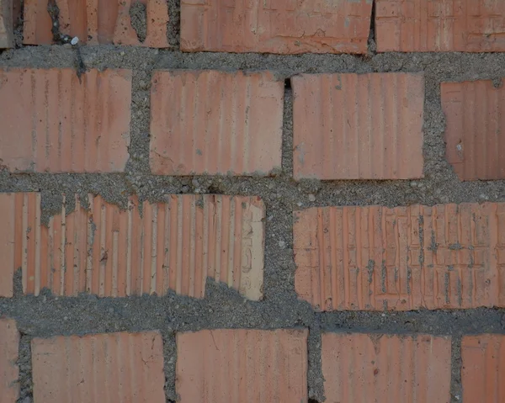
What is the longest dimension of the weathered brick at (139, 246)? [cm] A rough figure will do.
23 centimetres.
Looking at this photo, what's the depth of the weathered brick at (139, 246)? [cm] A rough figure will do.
76 centimetres.
